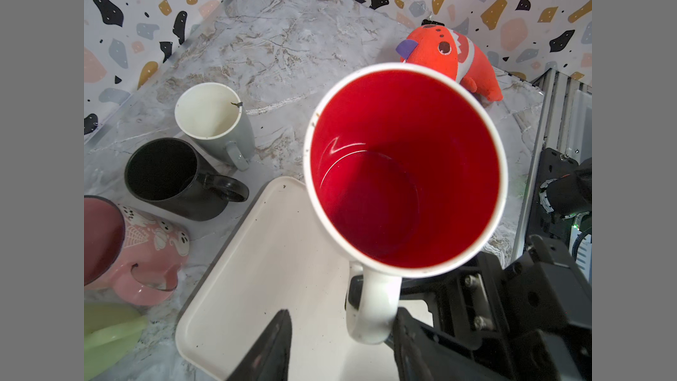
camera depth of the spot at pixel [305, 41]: 47.2 centimetres
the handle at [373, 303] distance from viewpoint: 8.7 centimetres
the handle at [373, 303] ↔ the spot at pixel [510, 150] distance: 48.8 centimetres
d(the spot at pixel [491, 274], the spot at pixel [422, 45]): 38.0 centimetres
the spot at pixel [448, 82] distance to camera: 8.6 centimetres
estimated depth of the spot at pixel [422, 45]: 37.2 centimetres
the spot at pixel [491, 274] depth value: 11.7 centimetres
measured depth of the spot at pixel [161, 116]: 39.4 centimetres
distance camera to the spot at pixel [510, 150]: 42.3 centimetres
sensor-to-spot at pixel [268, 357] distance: 6.6 centimetres
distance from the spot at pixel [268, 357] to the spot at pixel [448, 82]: 11.3 centimetres
